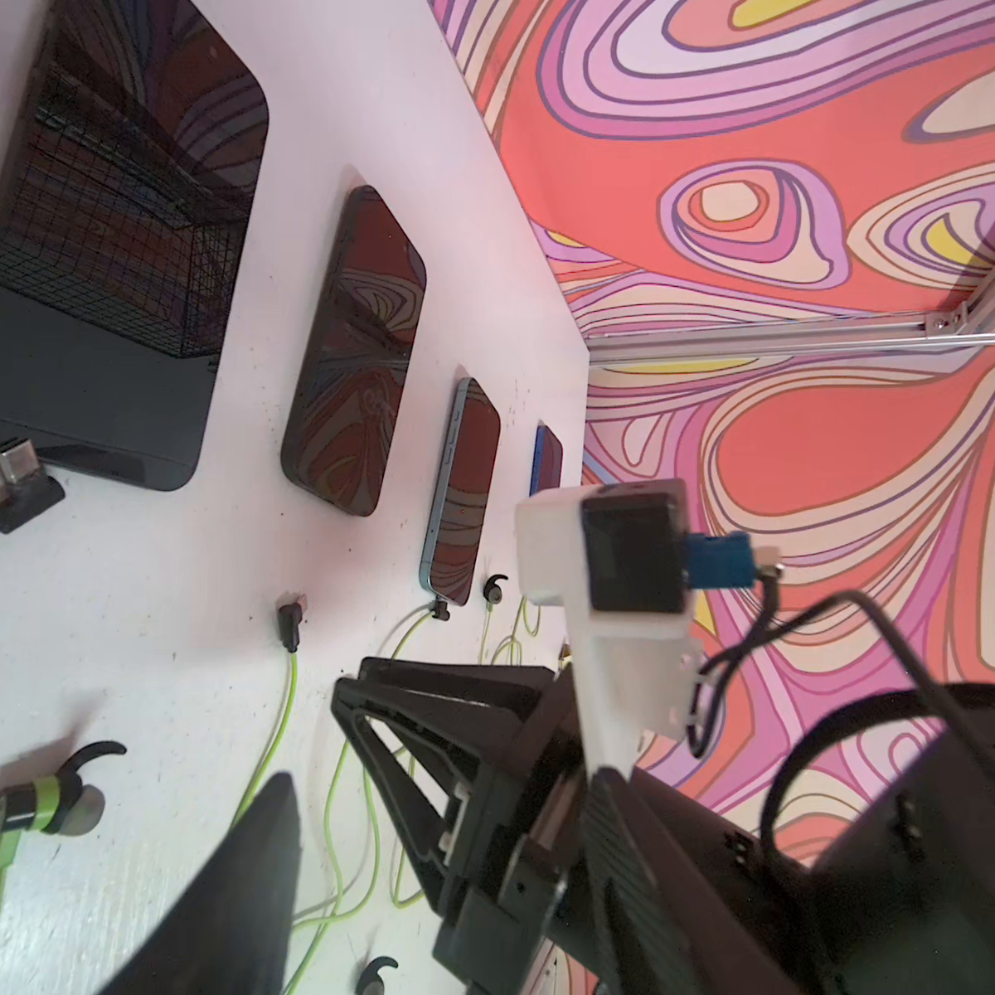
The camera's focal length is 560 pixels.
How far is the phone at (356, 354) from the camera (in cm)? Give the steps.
Physical size ≈ 15.1 cm
Edge pixels: (324, 499), (389, 209)
Size in pixels = √((389 - 324)² + (499 - 209)²) = 297 px
Distance from the camera = focal length × physical size / size in pixels = 560 × 15.1 / 297 = 28.5 cm
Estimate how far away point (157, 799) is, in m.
0.191
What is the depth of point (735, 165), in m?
0.503
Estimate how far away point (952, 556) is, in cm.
64.0
